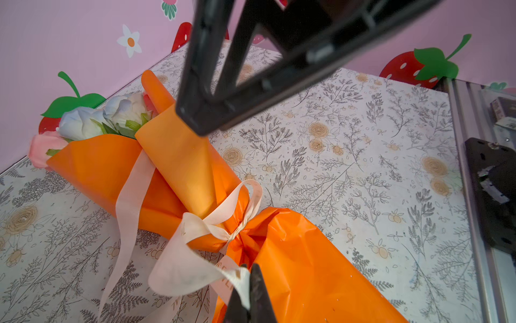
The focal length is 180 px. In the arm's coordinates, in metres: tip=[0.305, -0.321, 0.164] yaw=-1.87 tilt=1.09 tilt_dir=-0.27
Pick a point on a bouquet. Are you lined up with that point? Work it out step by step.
Bouquet: at (180, 172)
Going straight down, the gripper lands at: (255, 292)
Gap right in the picture: about -0.084 m
Gap up in the picture: about 0.108 m
Picture right, in the arm's axes = (cos(yaw), sin(yaw)) = (cos(-1.87), sin(-1.87)) = (-0.295, -0.956)
Picture up, in the arm's axes = (-sin(yaw), cos(yaw)) = (0.956, -0.295)
Move = gap right * picture right + gap up * picture up = -0.084 * (-0.295, -0.956) + 0.108 * (0.956, -0.295) = (0.128, 0.048) m
Goal = tip + move = (0.305, -0.321) + (0.128, 0.048) = (0.433, -0.273) m
Distance to move = sqrt(0.128^2 + 0.048^2) = 0.137 m
Lined up (within 0.02 m)? 0.137 >= 0.02, so no
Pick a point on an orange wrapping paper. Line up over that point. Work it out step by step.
Orange wrapping paper: at (318, 290)
Going straight down, the gripper lands at: (255, 292)
Gap right in the picture: about 0.061 m
Gap up in the picture: about -0.001 m
Picture right, in the arm's axes = (cos(yaw), sin(yaw)) = (cos(-1.87), sin(-1.87)) = (-0.295, -0.956)
Picture up, in the arm's axes = (-sin(yaw), cos(yaw)) = (0.956, -0.295)
Move = gap right * picture right + gap up * picture up = 0.061 * (-0.295, -0.956) + (-0.001) * (0.956, -0.295) = (-0.019, -0.058) m
Goal = tip + move = (0.305, -0.321) + (-0.019, -0.058) = (0.286, -0.379) m
Distance to move = sqrt((-0.019)^2 + (-0.058)^2) = 0.061 m
Lined up already (within 0.02 m)? 0.061 >= 0.02, so no
